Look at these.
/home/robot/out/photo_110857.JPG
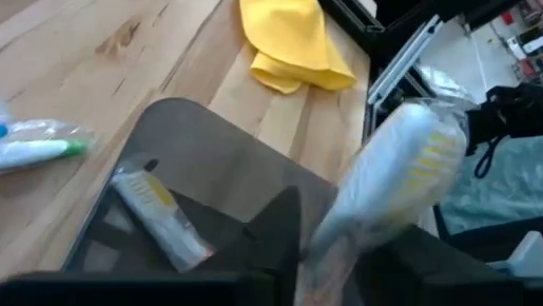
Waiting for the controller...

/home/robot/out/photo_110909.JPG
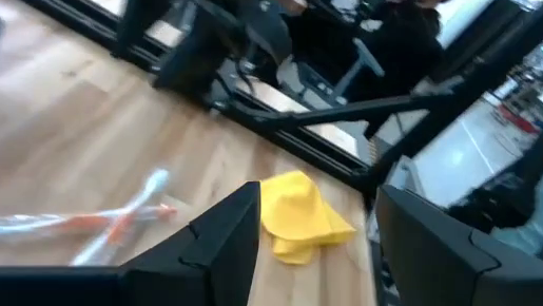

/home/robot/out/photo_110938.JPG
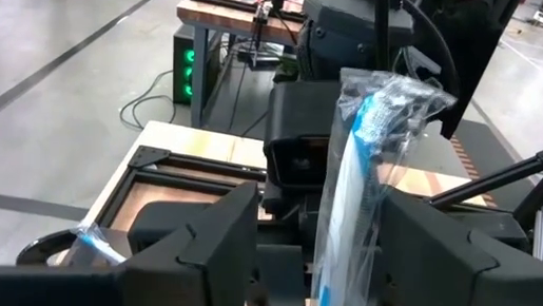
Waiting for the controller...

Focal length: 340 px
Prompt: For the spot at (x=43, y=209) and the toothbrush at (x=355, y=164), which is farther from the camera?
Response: The spot at (x=43, y=209).

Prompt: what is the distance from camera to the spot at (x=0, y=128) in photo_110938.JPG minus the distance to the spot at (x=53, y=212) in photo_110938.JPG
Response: ~0.372 metres.

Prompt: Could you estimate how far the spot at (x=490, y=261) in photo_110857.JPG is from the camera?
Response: ~1.837 metres.

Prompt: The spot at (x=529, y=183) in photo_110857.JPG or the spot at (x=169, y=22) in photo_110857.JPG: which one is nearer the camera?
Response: The spot at (x=169, y=22) in photo_110857.JPG.

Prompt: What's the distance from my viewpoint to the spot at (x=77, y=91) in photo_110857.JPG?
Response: ~0.225 metres.

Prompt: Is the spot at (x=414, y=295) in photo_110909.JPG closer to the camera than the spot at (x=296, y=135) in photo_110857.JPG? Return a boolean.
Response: True

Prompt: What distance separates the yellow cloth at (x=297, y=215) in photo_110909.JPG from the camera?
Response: ~0.464 metres.

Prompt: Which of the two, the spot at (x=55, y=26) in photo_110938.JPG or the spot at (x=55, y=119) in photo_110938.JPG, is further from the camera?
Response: The spot at (x=55, y=26) in photo_110938.JPG.

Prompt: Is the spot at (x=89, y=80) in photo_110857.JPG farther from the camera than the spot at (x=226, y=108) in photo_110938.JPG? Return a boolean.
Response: False

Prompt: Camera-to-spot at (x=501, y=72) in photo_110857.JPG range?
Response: ~4.569 metres.

